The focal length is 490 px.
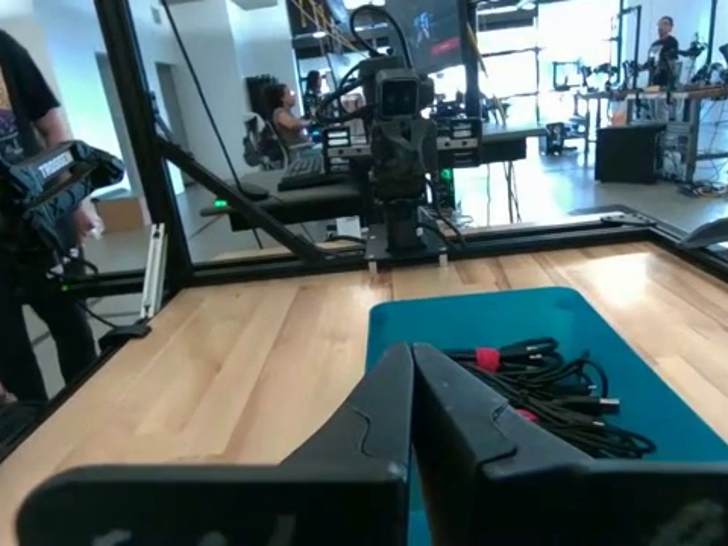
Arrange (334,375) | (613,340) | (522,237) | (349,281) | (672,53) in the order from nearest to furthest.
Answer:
1. (613,340)
2. (334,375)
3. (349,281)
4. (522,237)
5. (672,53)

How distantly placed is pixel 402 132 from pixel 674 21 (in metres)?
5.10

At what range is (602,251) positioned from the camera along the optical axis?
0.72m

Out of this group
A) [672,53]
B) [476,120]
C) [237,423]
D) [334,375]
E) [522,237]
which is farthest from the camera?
[672,53]

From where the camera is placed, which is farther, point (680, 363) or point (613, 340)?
point (680, 363)

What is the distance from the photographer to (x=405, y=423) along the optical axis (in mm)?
69

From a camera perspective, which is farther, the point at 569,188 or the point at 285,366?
the point at 569,188

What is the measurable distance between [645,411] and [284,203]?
871 millimetres

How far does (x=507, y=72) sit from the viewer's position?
4.40 metres

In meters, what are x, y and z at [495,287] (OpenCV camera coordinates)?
(0.171, 0.019, 0.638)

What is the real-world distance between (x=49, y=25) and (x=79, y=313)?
14.973 feet

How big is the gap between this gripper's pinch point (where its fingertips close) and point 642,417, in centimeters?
27.3

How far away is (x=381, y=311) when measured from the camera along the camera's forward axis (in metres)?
0.45

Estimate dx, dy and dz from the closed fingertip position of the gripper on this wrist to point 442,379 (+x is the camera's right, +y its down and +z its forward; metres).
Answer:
(0.002, -0.001, -0.024)

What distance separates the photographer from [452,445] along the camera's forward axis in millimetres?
74

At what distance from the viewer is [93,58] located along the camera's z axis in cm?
460.2

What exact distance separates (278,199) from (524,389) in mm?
809

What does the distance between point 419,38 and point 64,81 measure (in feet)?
14.09

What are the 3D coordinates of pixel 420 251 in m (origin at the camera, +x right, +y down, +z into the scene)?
(0.086, -0.033, 0.745)

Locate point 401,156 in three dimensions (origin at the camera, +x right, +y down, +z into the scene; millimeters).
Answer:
(40, -124, 526)

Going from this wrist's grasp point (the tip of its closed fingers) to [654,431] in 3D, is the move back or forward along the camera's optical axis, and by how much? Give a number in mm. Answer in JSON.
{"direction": "forward", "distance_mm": 189}

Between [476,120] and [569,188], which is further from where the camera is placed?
[569,188]

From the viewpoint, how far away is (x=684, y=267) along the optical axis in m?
0.62

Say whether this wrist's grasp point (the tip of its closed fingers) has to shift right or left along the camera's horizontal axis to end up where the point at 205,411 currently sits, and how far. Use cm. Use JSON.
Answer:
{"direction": "left", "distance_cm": 15.5}

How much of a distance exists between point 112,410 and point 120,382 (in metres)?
0.06

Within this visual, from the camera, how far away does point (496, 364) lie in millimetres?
417

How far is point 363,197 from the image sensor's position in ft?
3.50
